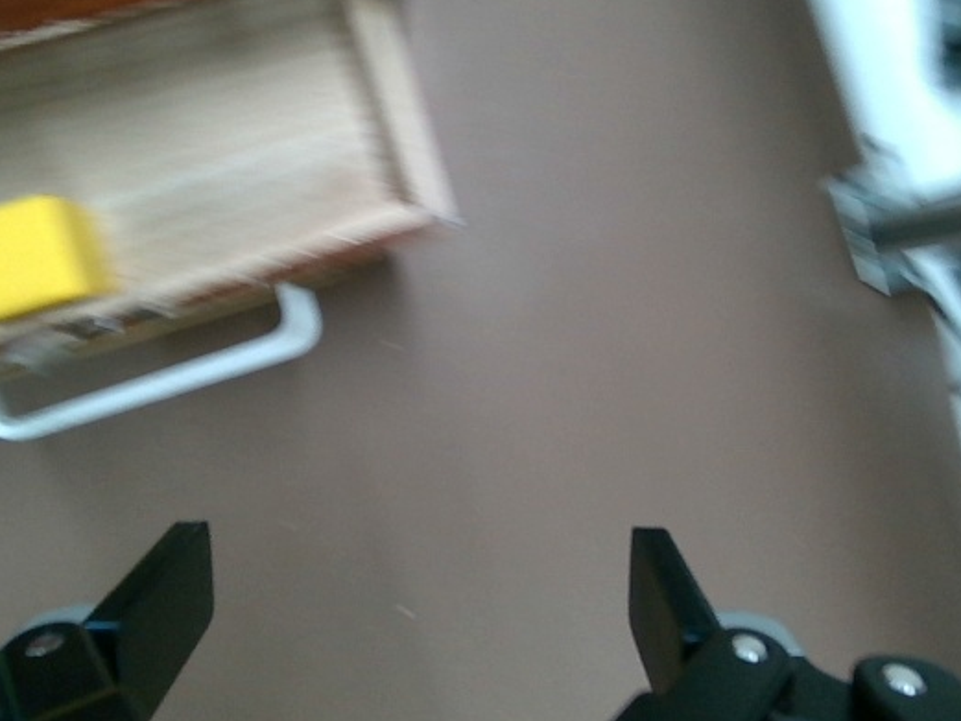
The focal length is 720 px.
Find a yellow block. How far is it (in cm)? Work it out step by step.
Position in the image: (24, 255)
Opposite edges: (10, 203), (40, 309)
Apparent size = √((40 - 10)² + (309 - 203)²) = 110 px
Actual size ≈ 5.0 cm
Distance from the camera = focal length · actual size / apparent size = 720 · 5.0 / 110 = 32.7 cm
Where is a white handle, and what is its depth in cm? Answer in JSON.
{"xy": [299, 327], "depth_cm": 36.5}
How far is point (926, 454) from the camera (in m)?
0.568
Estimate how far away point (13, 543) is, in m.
0.472
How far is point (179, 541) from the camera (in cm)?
13.7
